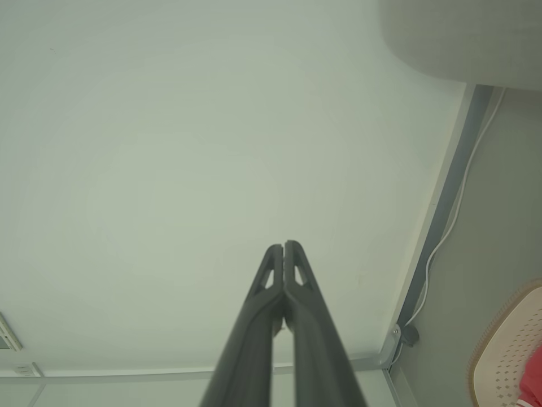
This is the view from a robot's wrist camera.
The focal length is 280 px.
Input: What's the camera depth reading for the basket seen at (x=514, y=334)? Tell me briefly.
Output: The distance from the camera to the basket seen at (x=514, y=334) is 395 mm.
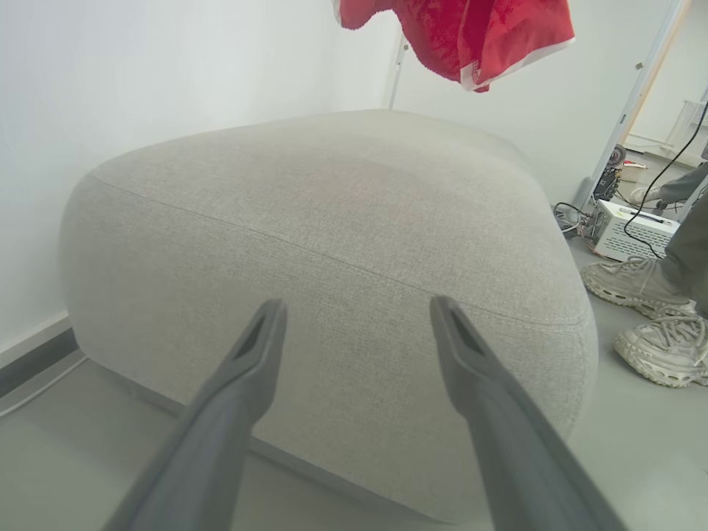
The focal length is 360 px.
Input: What's the camera depth reading for the surface at (x=49, y=284)? Tell me briefly.
Output: The distance from the camera to the surface at (x=49, y=284) is 516 mm.
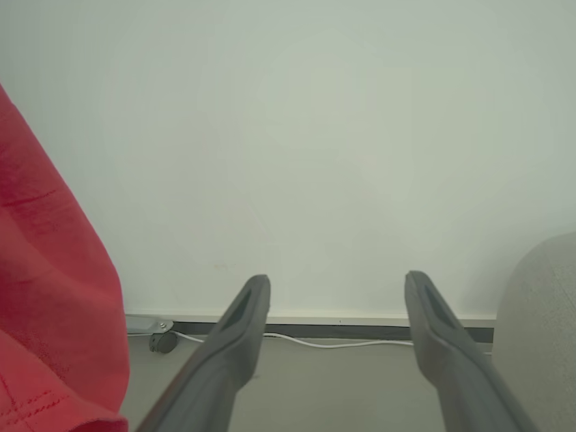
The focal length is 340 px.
Input: What's the camera depth reading for the surface at (x=319, y=310)? Tell me briefly.
Output: The distance from the camera to the surface at (x=319, y=310) is 758 mm.
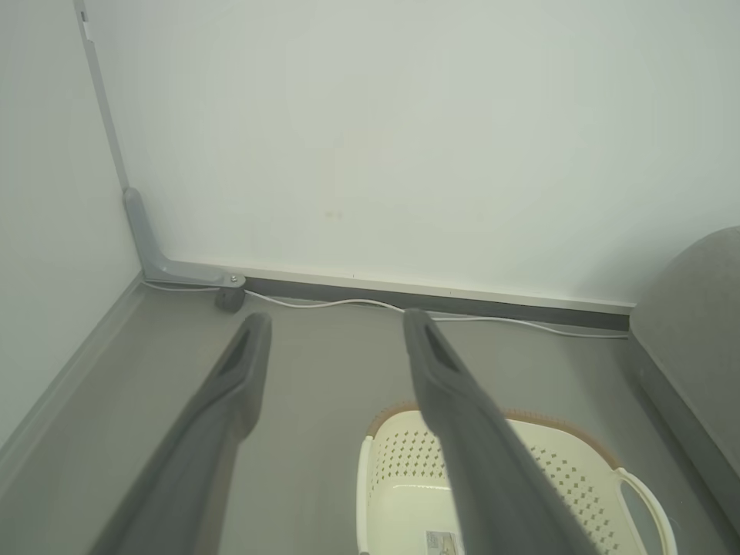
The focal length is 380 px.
Input: What's the camera depth reading for the basket seen at (x=544, y=421)? Tell me briefly.
Output: The distance from the camera to the basket seen at (x=544, y=421) is 459 mm.
